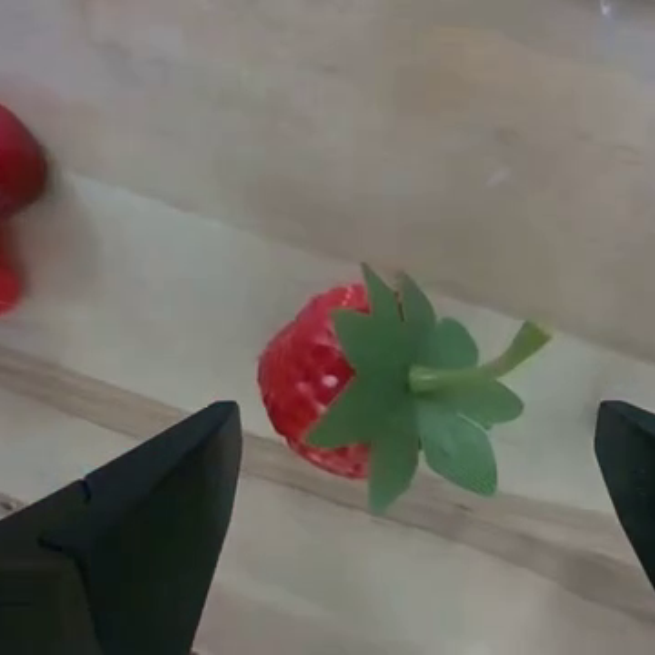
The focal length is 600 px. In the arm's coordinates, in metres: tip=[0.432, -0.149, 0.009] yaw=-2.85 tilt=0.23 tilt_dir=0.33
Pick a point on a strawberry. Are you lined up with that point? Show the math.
Strawberry: pixel (348, 390)
Where the gripper would land: (438, 425)
Offset right in the picture ≈ -0.011 m
Offset up in the picture ≈ 0.017 m
Picture right, in the arm's axes = (cos(yaw), sin(yaw)) = (cos(-2.85), sin(-2.85)) = (-0.958, -0.287)
Picture up, in the arm's axes = (-sin(yaw), cos(yaw)) = (0.287, -0.958)
Move = offset right × picture right + offset up × picture up = -0.011 × (-0.958, -0.287) + 0.017 × (0.287, -0.958) = (0.015, -0.013) m
Target = tip + move = (0.432, -0.149) + (0.015, -0.013) = (0.447, -0.162) m
Distance to move = √(0.015² + (-0.013)²) = 0.01985 m
Lined up (within 0.02 m)? 0.01985 < 0.02, so yes
